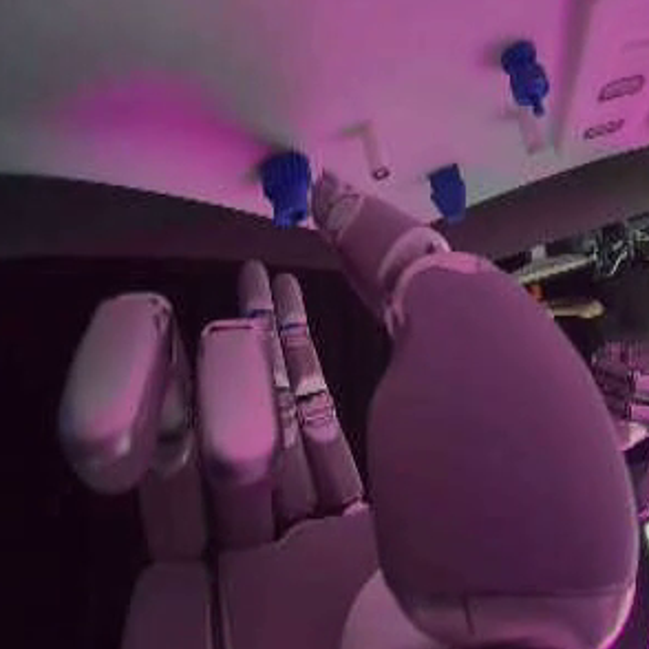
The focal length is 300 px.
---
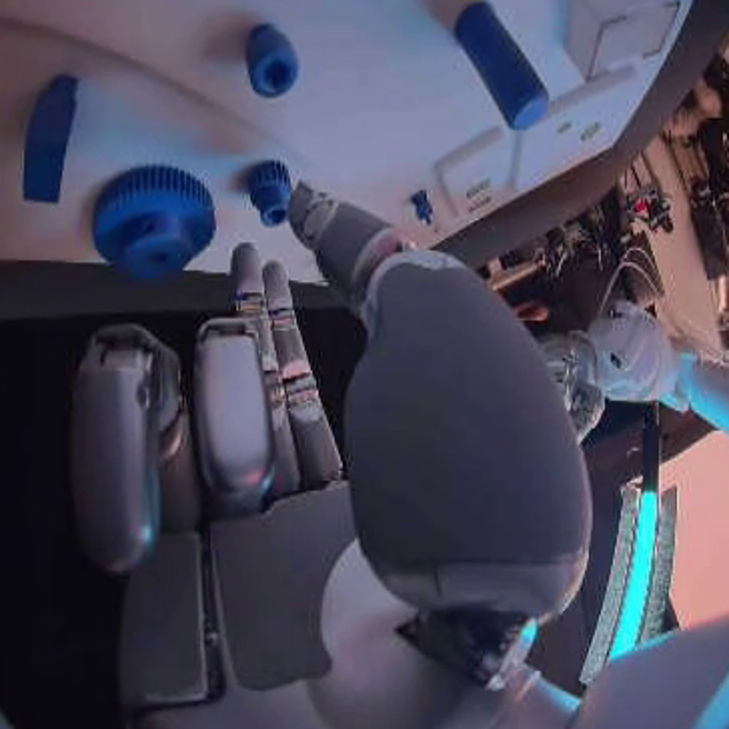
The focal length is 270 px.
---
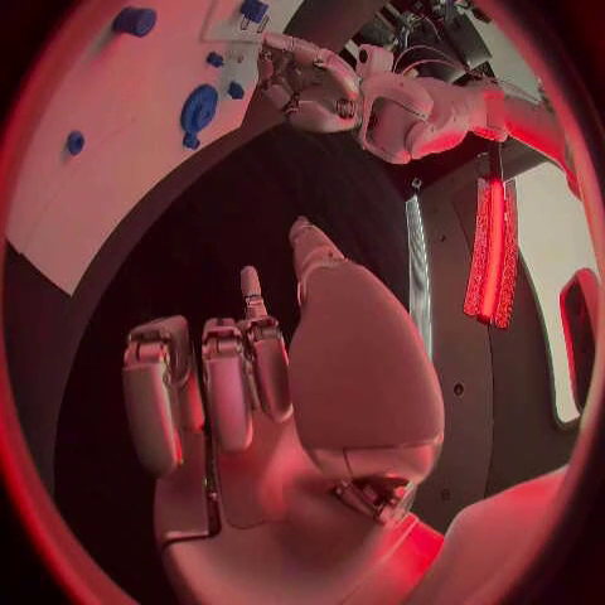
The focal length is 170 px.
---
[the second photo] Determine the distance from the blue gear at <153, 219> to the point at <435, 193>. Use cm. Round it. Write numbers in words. twenty centimetres
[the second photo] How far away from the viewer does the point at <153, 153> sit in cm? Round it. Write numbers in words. seven centimetres
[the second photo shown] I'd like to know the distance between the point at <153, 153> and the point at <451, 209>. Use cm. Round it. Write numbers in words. twenty-five centimetres
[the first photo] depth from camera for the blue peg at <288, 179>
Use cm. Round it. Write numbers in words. twelve centimetres
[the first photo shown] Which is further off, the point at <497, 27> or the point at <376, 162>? the point at <376, 162>
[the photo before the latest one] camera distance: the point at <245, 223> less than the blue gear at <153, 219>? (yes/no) no
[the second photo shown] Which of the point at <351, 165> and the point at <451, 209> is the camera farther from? the point at <451, 209>
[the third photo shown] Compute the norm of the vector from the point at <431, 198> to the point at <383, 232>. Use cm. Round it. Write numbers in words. one hundred thirty-one centimetres
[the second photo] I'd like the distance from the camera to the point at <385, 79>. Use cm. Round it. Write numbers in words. eight centimetres
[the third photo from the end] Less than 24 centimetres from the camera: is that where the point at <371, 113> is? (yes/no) yes
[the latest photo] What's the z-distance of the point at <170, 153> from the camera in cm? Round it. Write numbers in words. seventeen centimetres
